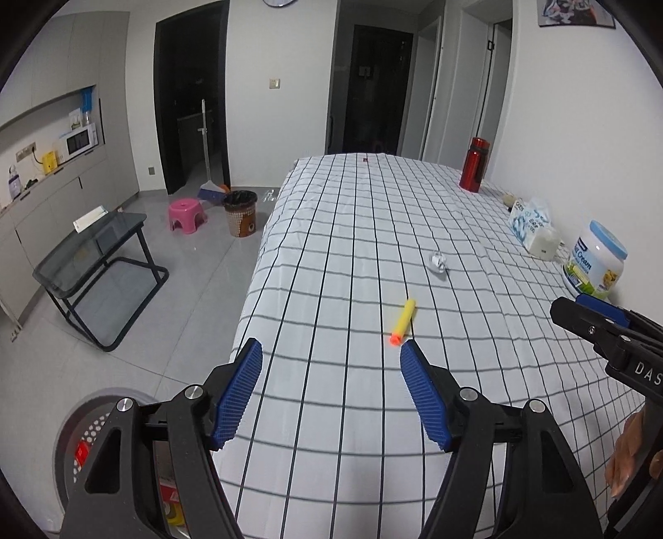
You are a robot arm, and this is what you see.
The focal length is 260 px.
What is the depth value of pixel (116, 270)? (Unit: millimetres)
1348 millimetres

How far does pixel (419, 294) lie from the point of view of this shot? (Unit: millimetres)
341 millimetres

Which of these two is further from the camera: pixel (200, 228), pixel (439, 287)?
pixel (200, 228)

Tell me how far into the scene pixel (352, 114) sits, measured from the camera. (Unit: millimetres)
2938 millimetres

